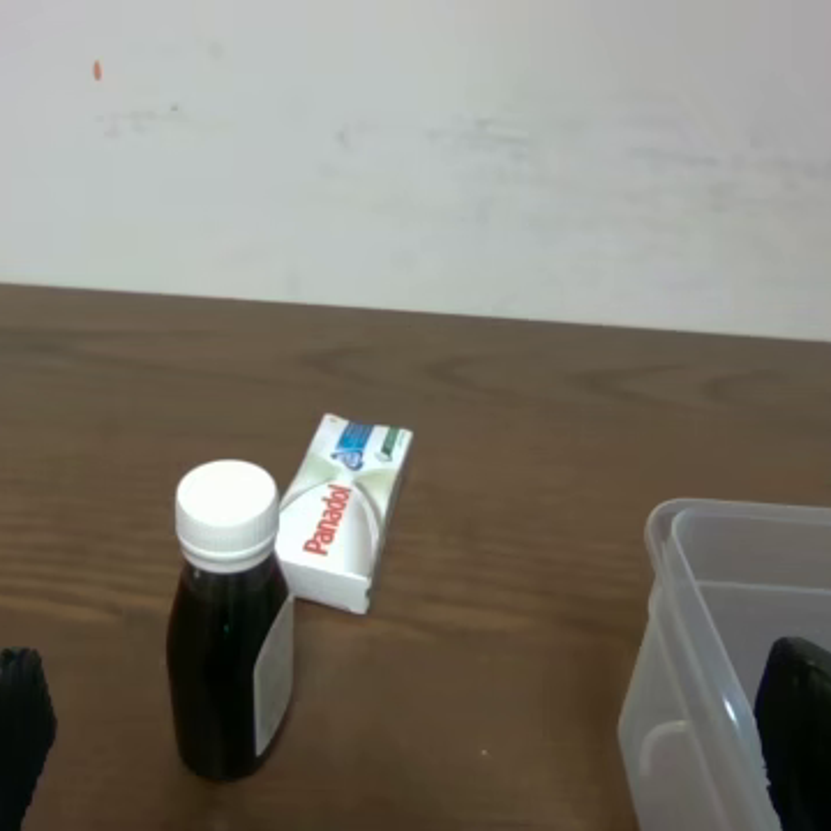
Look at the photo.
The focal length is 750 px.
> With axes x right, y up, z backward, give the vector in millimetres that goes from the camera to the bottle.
(-47, -65, -224)
